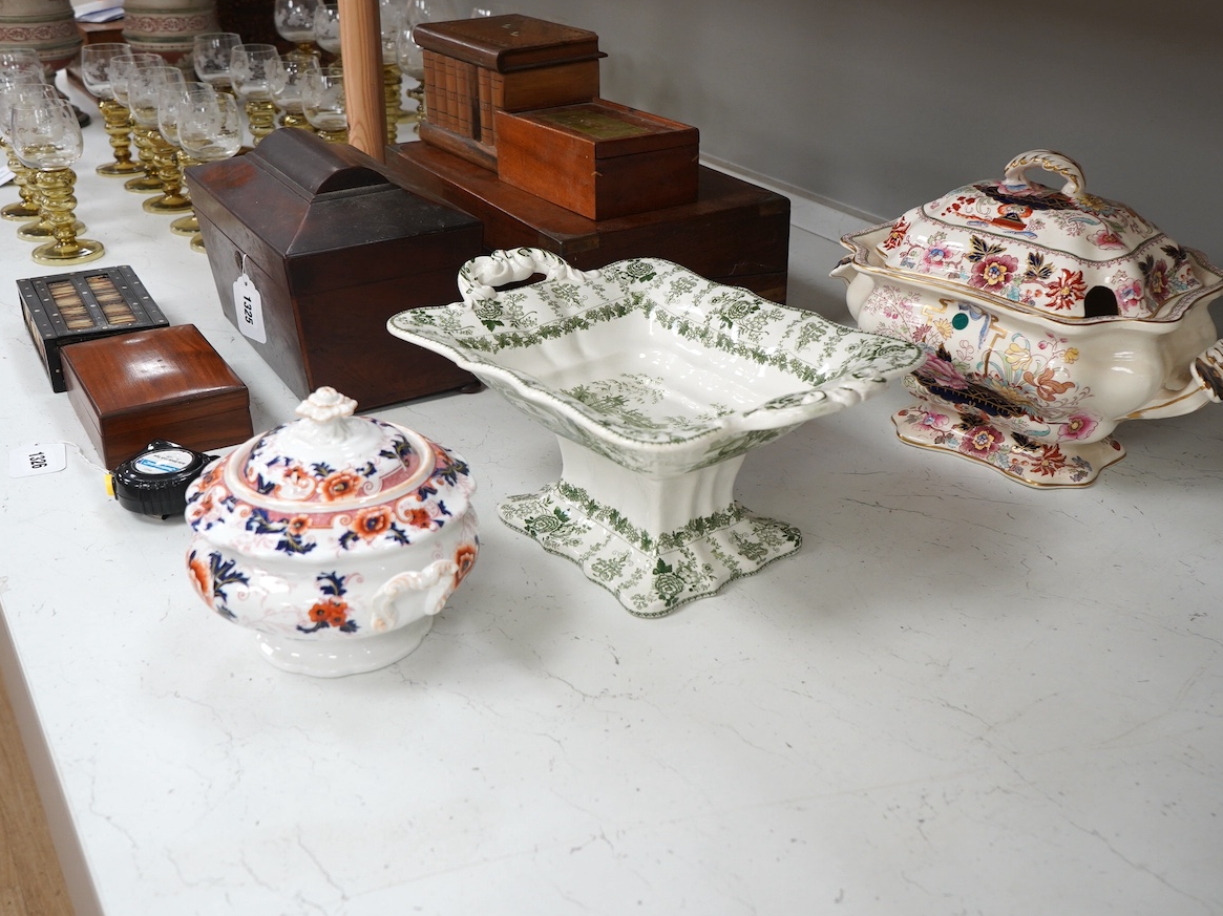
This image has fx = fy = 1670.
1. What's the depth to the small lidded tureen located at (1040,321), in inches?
about 44.3 inches
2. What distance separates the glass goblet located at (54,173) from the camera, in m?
about 1.538 metres
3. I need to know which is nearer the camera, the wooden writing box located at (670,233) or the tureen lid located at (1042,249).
the tureen lid
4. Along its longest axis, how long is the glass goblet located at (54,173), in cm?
about 15.6 centimetres
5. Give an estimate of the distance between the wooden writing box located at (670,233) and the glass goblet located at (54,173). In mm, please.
about 602 millimetres
